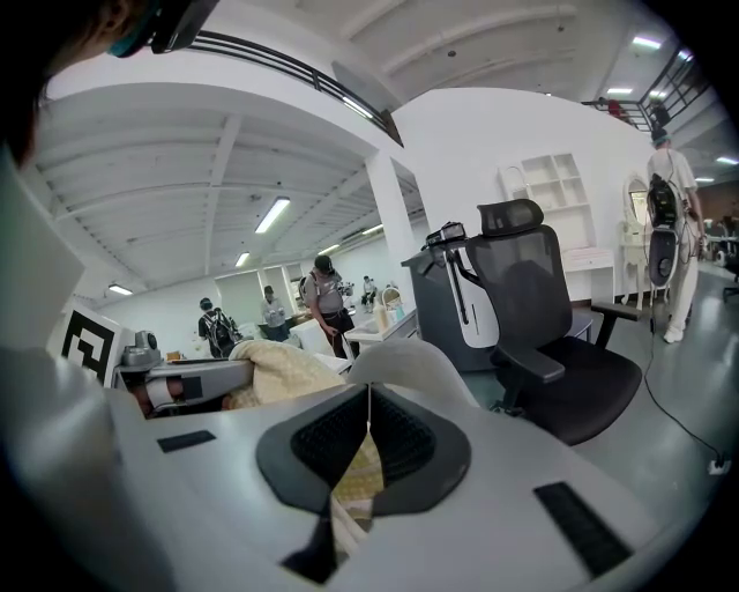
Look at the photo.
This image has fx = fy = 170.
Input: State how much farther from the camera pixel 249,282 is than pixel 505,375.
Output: Around 4.21 m
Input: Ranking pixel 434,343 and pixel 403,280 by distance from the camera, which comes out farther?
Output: Pixel 403,280
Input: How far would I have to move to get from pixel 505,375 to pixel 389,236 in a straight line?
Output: Around 1.65 m
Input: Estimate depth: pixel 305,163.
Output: Around 1.83 m
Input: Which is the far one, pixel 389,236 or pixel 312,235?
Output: Pixel 312,235
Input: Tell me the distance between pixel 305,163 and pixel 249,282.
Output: Around 4.34 m
